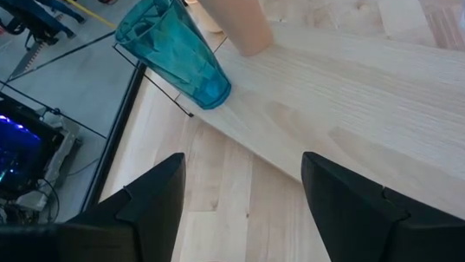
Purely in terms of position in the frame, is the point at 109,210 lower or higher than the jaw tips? The point at 109,210 is lower in the frame.
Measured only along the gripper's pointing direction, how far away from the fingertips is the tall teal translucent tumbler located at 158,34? Around 21.4 cm to go.
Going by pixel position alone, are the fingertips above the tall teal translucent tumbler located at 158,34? No.
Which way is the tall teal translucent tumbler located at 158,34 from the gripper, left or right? Pretty sure it's left.
